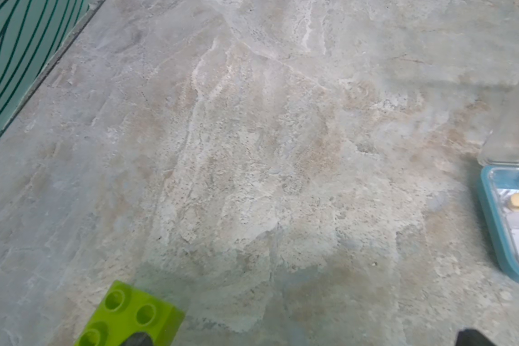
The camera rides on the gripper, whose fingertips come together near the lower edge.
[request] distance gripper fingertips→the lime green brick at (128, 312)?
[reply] The distance separating the lime green brick at (128, 312) from the fingertips is 9.5 cm.
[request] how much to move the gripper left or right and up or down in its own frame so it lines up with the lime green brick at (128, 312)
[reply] The alignment correction needed for the lime green brick at (128, 312) in the gripper frame is 8.1 cm left and 3.3 cm down.
